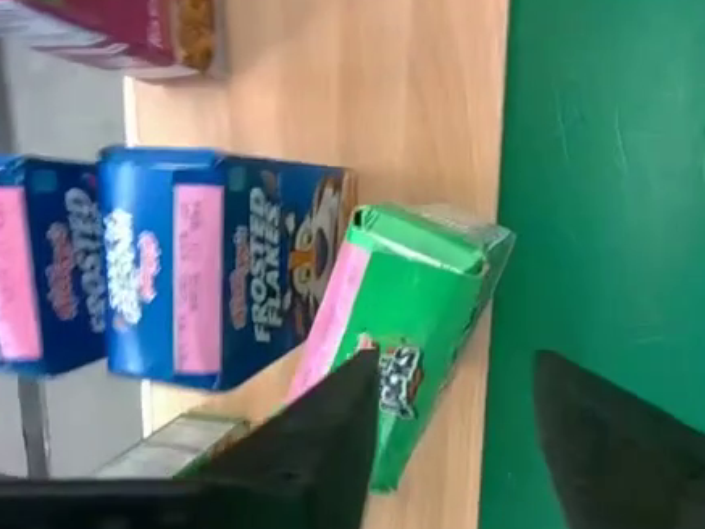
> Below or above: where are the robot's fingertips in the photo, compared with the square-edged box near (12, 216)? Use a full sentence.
The robot's fingertips appear below the square-edged box near (12, 216) in the photo.
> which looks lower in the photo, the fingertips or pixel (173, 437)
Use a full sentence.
In the photo, pixel (173, 437) appears lower than the fingertips.
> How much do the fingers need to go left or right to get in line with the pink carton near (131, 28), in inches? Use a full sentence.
Measured sideways from the fingers, the position of the pink carton near (131, 28) is 5 in left.
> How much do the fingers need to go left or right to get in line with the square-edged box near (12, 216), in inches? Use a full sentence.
Measured sideways from the fingers, the position of the square-edged box near (12, 216) is 5 in left.
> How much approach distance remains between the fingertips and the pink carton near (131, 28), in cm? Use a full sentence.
The pink carton near (131, 28) lies ahead of the gripper tips, along the gripper axis, by 12 cm.
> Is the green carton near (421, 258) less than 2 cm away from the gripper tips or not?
Nope.
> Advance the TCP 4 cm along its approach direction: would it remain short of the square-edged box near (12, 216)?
Yep.
